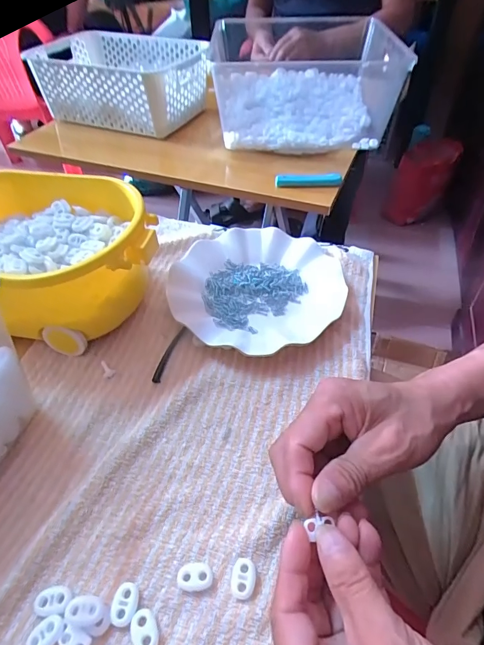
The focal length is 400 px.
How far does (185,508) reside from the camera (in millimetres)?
290

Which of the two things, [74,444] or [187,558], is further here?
[74,444]

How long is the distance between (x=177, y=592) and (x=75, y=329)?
0.23 meters

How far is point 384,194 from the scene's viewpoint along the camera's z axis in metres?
1.34

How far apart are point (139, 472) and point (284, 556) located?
0.451 feet

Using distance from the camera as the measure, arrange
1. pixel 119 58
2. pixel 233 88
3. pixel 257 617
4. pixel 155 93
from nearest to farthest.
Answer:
pixel 257 617, pixel 155 93, pixel 233 88, pixel 119 58

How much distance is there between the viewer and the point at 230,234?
19.02 inches

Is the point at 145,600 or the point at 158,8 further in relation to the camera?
the point at 158,8

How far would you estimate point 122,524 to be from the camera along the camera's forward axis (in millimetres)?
283

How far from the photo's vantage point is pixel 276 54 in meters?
1.01

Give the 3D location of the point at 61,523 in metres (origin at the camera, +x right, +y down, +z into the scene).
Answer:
(-0.126, 0.140, 0.278)

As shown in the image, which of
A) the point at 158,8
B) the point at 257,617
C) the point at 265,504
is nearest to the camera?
the point at 257,617

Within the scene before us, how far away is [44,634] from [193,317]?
25.4 centimetres

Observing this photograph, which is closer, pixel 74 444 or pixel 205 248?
pixel 74 444

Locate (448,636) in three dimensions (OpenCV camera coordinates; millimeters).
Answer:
(160, 243, 310)

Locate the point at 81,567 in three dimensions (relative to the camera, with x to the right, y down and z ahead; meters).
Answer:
(-0.106, 0.163, 0.265)

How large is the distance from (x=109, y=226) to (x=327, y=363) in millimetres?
259

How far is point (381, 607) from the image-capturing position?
0.19m

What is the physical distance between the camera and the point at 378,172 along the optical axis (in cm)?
123.0

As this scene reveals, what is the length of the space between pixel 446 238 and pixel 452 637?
1.24m

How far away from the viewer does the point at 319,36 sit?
919 mm

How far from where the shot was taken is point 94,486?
29.5cm
